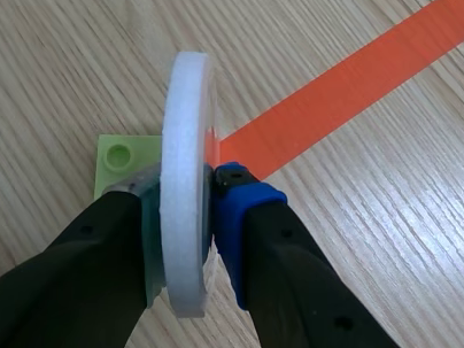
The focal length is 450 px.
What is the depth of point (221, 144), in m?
0.17
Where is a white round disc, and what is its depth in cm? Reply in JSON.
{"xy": [187, 139], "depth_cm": 9.0}
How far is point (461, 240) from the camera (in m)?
0.17
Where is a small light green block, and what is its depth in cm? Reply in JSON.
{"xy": [124, 154], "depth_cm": 16.6}
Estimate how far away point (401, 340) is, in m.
0.16
